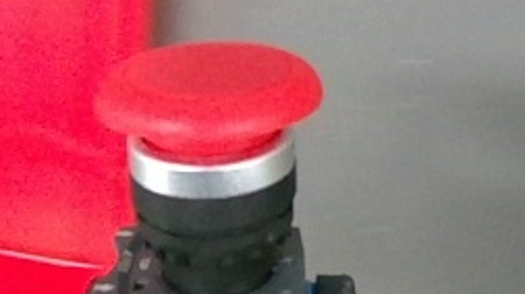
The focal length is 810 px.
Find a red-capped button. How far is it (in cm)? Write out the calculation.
Location: (200, 100)
Edges: (96, 101), (320, 101)
Size in pixels = 320 - 96 = 224 px
Real size ≈ 3.7 cm
Depth = focal length * real size / size in pixels = 810 * 3.7 / 224 = 13.4 cm
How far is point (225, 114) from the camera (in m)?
0.13
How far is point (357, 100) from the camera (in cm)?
37.4
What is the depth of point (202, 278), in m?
0.13
